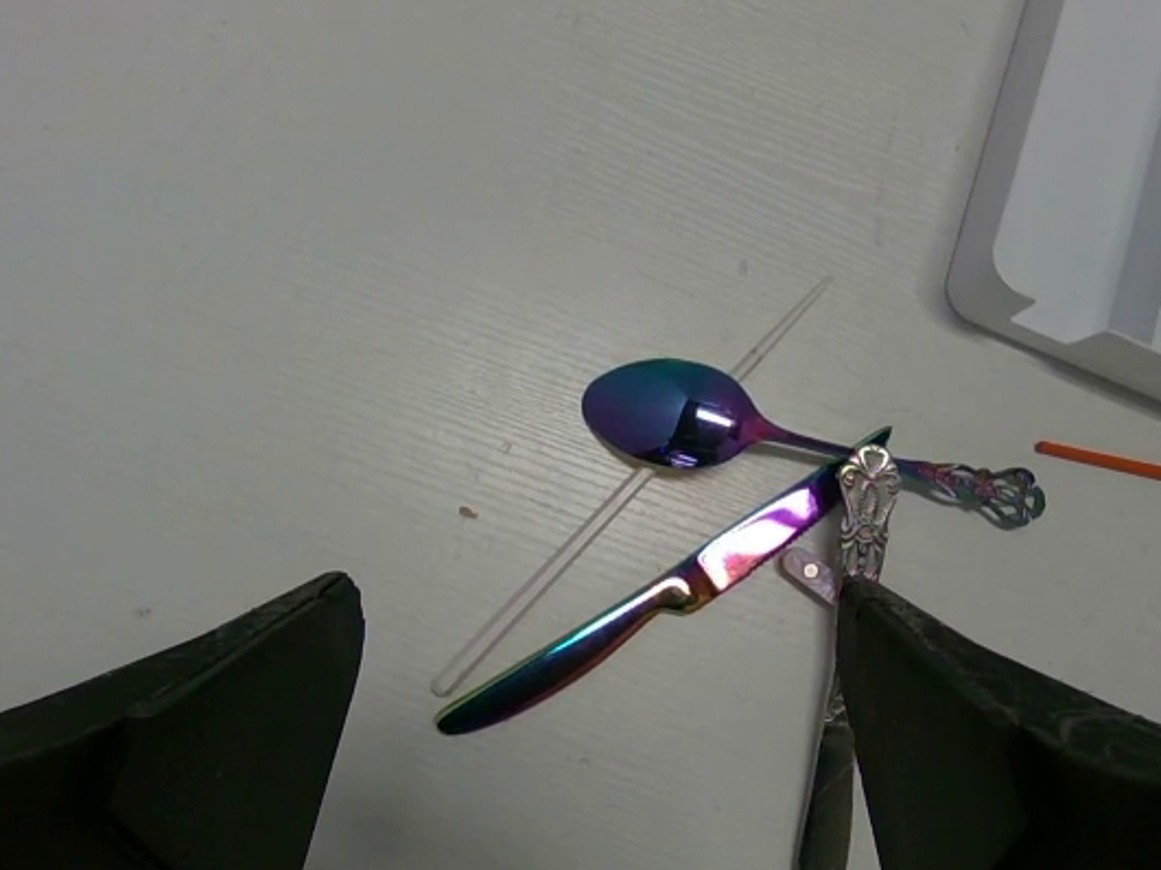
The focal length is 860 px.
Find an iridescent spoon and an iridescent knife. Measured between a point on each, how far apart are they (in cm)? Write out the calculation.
Iridescent spoon: pixel (665, 412), depth ≈ 33.5 cm
Iridescent knife: pixel (770, 527), depth ≈ 34.7 cm
Difference in the image plane ≈ 6.2 cm
Depth difference = 34.7 - 33.5 = 1.2 cm
Distance = √(difference in the image plane² + depth difference²) = √(6.2² + 1.2²) = 6.3 cm
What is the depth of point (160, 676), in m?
0.096
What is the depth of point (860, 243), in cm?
37.1
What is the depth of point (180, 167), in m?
0.327
